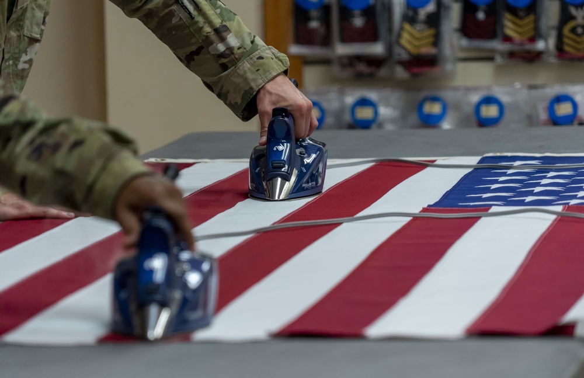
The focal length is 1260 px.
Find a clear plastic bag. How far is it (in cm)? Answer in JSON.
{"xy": [493, 107], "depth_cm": 229.3}
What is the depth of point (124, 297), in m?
0.936
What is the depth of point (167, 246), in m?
0.922
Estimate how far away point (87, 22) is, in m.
2.647
